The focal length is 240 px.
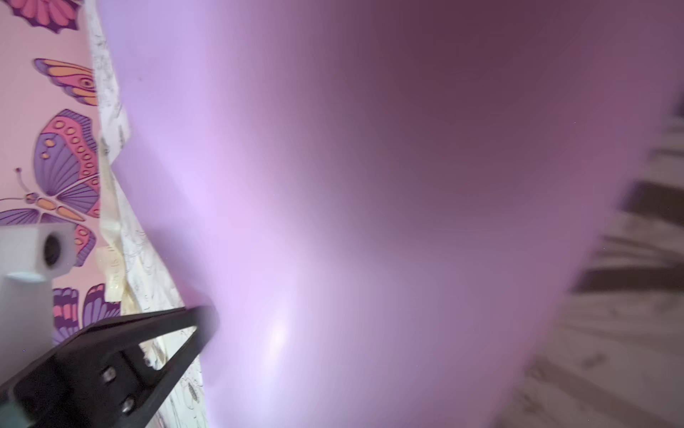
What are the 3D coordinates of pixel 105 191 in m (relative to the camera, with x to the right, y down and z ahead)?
(-0.370, -0.025, 0.386)

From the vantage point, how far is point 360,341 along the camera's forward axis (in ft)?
0.325

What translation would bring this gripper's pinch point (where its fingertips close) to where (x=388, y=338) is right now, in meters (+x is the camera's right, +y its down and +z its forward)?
(0.021, -0.005, -0.004)

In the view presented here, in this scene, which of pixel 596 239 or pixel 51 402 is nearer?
pixel 596 239

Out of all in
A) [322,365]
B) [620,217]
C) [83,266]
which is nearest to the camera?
[620,217]

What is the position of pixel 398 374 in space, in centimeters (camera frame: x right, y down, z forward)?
(2.3, 5.8, 8.9)

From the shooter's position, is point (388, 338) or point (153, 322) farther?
point (153, 322)

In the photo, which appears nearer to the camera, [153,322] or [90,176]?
[153,322]

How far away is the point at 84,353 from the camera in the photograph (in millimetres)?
135

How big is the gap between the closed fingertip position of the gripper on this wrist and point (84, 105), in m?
0.608

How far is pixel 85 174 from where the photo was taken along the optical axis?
1.463ft

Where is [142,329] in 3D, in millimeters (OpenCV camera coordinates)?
(-122, 72, 152)

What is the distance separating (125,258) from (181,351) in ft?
1.160

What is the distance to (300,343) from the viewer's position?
12.6cm

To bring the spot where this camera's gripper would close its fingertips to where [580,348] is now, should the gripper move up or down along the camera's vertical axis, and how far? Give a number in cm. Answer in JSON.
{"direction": "up", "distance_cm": 1.9}

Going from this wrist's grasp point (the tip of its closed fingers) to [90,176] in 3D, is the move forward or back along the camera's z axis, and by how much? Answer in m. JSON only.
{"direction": "forward", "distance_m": 0.357}

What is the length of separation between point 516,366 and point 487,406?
0.66 inches

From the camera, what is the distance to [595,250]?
5.3cm

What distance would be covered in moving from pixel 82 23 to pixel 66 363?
1.829ft

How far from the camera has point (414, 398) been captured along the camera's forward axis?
86 millimetres

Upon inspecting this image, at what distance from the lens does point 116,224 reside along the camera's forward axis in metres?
0.392

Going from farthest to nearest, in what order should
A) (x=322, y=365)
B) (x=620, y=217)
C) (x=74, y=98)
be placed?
(x=74, y=98), (x=322, y=365), (x=620, y=217)

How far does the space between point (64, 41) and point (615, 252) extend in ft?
2.240

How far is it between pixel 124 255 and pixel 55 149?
20.9cm

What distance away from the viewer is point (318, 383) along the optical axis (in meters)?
0.120

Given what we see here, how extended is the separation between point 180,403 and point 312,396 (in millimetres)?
281

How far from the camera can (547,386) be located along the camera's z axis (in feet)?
0.201
